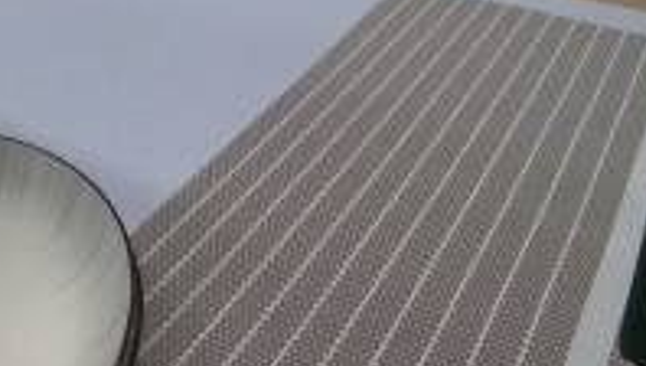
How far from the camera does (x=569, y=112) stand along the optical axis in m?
0.34

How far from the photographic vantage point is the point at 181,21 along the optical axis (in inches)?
15.54

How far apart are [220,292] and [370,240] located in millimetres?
60

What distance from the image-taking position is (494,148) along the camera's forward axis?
31.4cm

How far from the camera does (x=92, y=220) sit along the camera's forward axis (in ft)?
0.70

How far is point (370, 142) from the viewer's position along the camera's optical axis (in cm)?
31.3

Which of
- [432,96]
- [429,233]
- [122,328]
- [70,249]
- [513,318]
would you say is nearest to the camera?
[122,328]

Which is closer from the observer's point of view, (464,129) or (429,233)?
(429,233)

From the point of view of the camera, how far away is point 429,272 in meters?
0.25

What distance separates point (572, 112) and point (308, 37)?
13.6 centimetres

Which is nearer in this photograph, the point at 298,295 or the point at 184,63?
the point at 298,295

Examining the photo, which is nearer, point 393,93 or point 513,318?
point 513,318

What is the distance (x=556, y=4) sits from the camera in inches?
16.87

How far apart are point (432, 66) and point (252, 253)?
0.16 meters

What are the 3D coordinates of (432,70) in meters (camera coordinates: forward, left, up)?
(0.363, -0.052, 0.055)

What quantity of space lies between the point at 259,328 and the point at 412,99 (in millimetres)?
153

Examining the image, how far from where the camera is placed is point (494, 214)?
280 millimetres

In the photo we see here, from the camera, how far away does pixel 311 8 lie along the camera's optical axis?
1.357 ft

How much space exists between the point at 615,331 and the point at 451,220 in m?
0.07

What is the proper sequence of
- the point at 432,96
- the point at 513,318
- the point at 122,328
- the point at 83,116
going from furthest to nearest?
1. the point at 432,96
2. the point at 83,116
3. the point at 513,318
4. the point at 122,328

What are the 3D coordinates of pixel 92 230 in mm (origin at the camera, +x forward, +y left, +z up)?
(213, 72, -15)

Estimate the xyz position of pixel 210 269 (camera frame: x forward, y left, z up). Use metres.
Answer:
(0.247, 0.040, -0.031)

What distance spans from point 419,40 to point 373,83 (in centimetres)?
5.2
